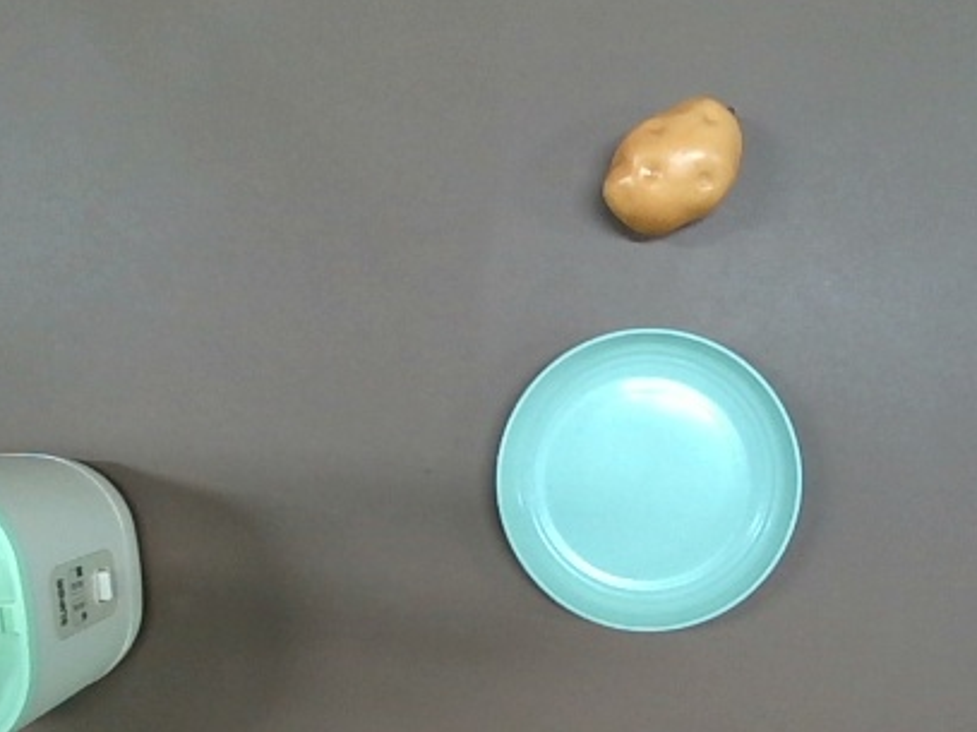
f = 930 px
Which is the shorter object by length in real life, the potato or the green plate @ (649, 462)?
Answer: the potato
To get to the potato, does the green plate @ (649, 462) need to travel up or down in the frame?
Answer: up
